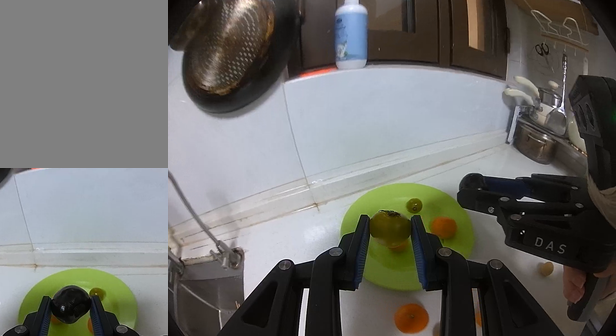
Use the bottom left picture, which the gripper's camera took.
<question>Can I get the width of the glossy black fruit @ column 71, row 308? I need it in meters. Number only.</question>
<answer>0.031</answer>
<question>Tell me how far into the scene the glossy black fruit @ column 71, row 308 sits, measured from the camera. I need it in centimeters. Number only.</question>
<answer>10.6</answer>
